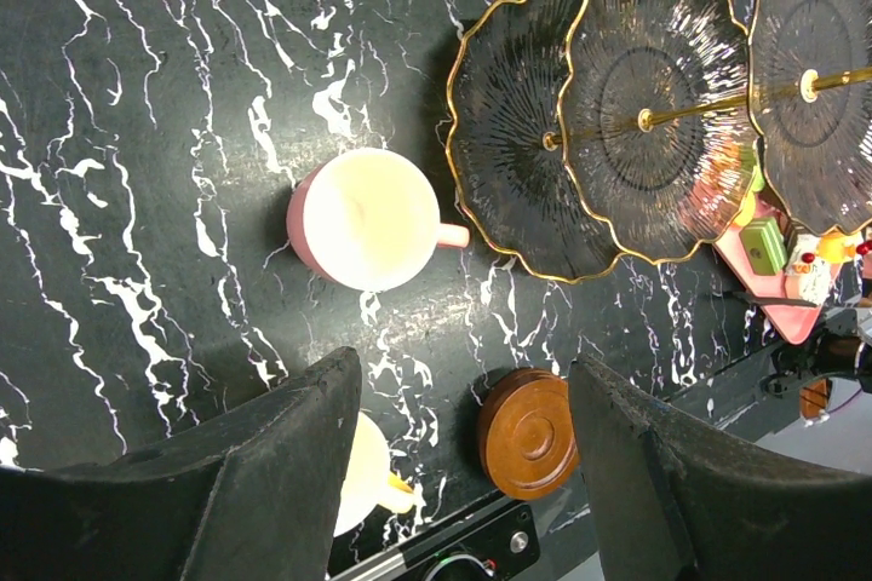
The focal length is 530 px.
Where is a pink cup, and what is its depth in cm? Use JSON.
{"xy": [367, 230], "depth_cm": 30.5}
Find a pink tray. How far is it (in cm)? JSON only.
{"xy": [791, 320], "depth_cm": 67.4}
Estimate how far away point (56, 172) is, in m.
0.31
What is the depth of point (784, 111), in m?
0.25
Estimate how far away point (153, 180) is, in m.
0.33
